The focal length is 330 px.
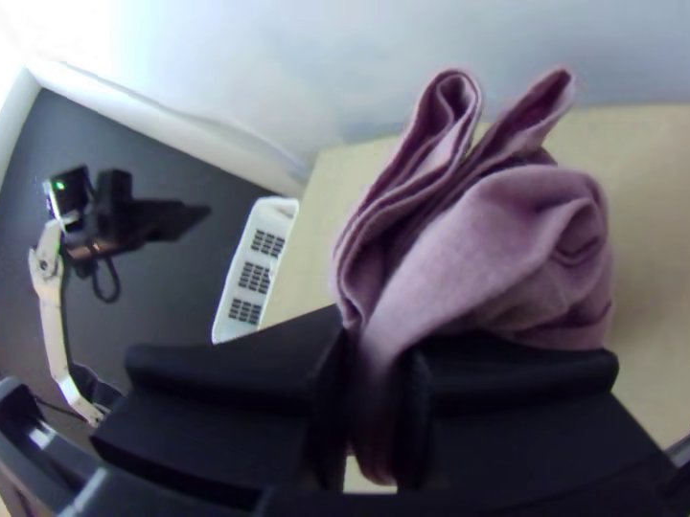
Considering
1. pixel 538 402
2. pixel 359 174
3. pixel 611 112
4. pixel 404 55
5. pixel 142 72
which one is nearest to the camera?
pixel 538 402

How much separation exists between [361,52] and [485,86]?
0.21 meters

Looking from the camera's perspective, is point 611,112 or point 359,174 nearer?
point 611,112

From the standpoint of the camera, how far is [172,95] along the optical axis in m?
0.84

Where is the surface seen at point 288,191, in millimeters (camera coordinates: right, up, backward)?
(-289, 335, -1643)

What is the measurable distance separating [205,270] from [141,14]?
1.39 metres

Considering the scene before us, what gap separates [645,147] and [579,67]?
6.51 inches

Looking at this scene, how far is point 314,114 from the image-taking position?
0.74 metres

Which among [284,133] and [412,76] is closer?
[412,76]

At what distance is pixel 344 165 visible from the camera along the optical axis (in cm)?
69.8

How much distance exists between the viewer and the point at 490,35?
32.3 centimetres

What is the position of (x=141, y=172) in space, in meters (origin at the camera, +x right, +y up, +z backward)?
(-1.072, 0.406, -1.435)

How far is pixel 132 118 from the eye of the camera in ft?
3.81

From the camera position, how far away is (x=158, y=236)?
361 mm

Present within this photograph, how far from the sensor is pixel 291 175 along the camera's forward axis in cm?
133.0

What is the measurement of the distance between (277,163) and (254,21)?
2.662 ft

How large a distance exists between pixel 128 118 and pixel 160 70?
2.335 feet

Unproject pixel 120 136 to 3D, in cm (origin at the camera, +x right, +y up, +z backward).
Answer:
(-119.7, 58.6, -134.0)

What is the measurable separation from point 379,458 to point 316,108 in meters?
0.75

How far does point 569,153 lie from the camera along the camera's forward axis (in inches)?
11.34

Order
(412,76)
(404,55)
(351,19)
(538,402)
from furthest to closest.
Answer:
(412,76) → (404,55) → (351,19) → (538,402)

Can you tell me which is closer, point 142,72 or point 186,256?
point 142,72

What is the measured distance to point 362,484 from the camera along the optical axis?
39.1cm
